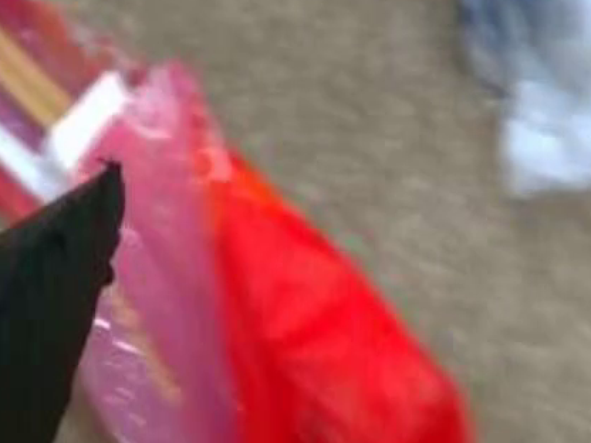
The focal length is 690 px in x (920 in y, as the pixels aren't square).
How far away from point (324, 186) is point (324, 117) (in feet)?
0.084

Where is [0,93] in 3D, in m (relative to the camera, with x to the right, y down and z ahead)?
(-0.089, -0.030, 0.217)

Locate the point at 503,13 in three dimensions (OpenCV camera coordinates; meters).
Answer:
(0.085, -0.064, 0.273)

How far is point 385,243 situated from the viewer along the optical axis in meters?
0.227

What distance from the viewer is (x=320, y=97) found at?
0.836 ft

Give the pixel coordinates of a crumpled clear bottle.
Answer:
[580,10]

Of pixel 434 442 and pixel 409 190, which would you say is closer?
pixel 434 442

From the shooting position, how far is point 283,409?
0.184m

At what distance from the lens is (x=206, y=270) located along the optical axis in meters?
0.190

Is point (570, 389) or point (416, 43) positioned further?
point (416, 43)

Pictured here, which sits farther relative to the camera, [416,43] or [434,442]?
[416,43]

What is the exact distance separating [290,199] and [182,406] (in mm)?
69

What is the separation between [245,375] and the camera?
180 millimetres

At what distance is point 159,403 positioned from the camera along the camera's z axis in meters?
0.180

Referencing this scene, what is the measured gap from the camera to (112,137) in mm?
207

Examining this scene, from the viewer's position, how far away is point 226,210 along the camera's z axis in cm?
19.9

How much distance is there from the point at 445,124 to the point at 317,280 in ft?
0.310

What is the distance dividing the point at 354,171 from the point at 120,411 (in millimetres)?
101
